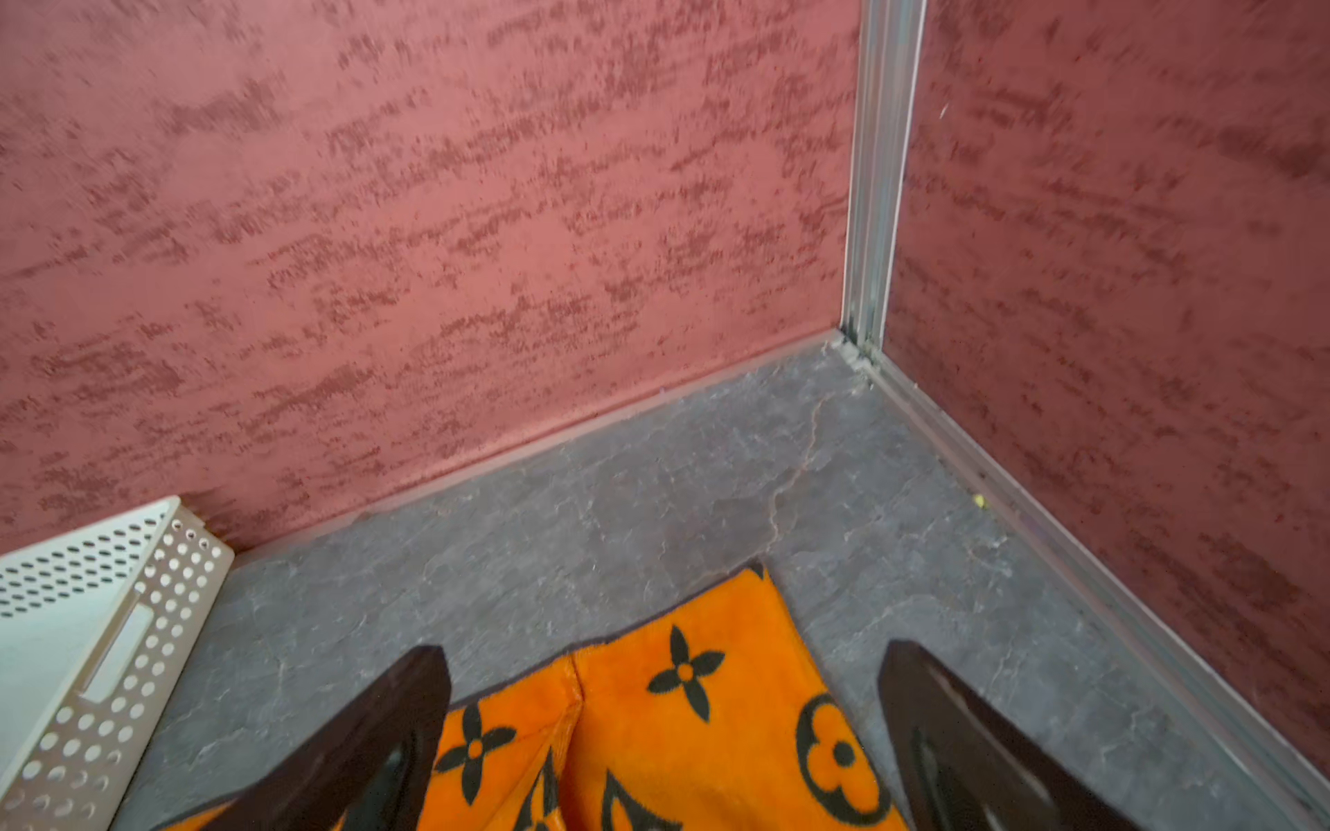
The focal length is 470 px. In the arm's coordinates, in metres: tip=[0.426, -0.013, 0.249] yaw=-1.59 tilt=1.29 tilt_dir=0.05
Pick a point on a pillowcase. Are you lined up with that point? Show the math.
Pillowcase: at (682, 742)
Spot straight below the gripper: below the image
Error right in the image ~ -0.043 m
Error up in the image ~ 0.047 m
Image right, in the arm's axes = (cos(yaw), sin(yaw)) = (cos(-1.59), sin(-1.59)) = (-0.019, -1.000)
Image up, in the arm's axes = (-sin(yaw), cos(yaw)) = (1.000, -0.019)
Move = error right * image right + error up * image up = -0.043 * (-0.019, -1.000) + 0.047 * (1.000, -0.019) = (0.048, 0.042) m
New position = tip + move = (0.426, -0.013) + (0.048, 0.042) = (0.474, 0.029) m
Length of the move = sqrt(0.048**2 + 0.042**2) = 0.064 m
Lined up (within 0.02 m)? 0.064 >= 0.02, so no
